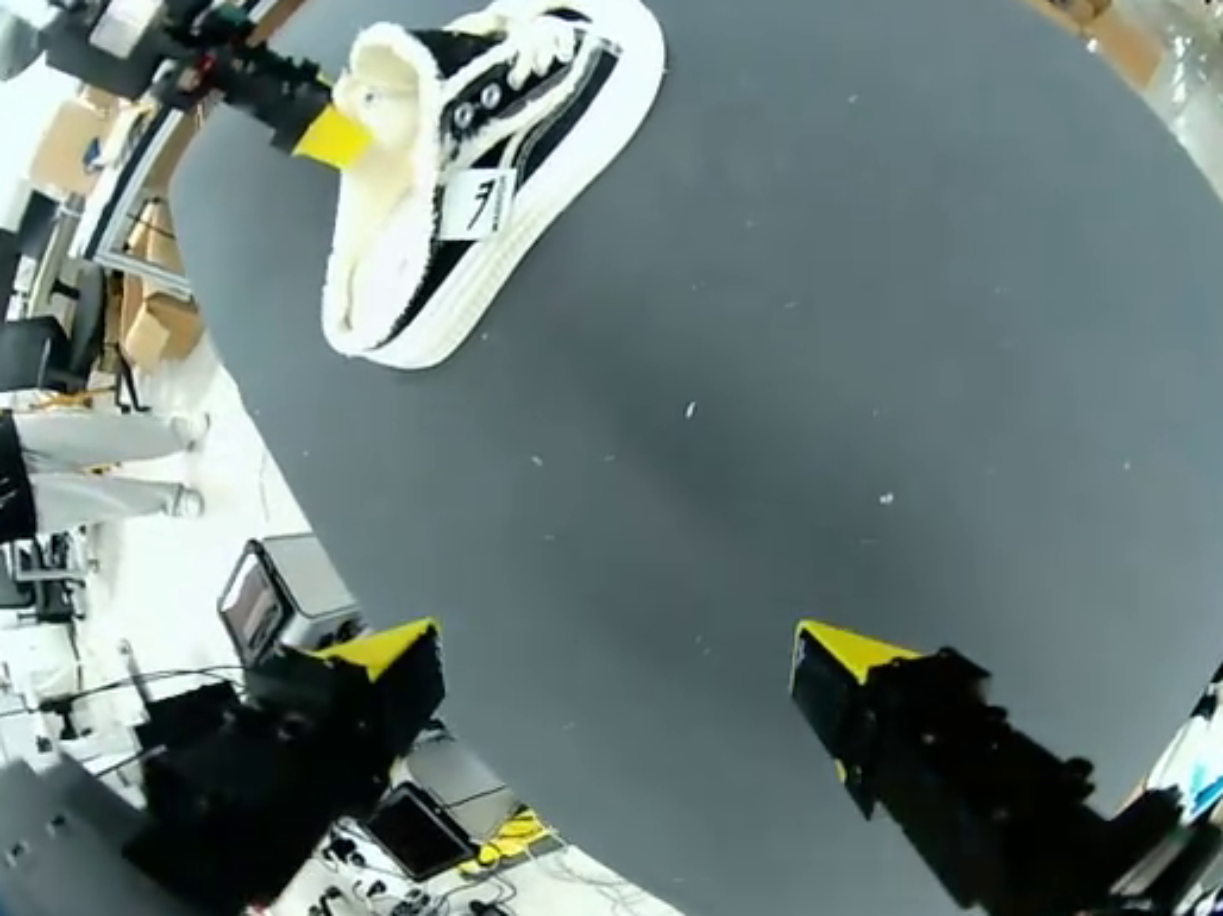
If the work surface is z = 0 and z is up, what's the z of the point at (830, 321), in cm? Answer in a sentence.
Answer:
It's 0.0 cm up.
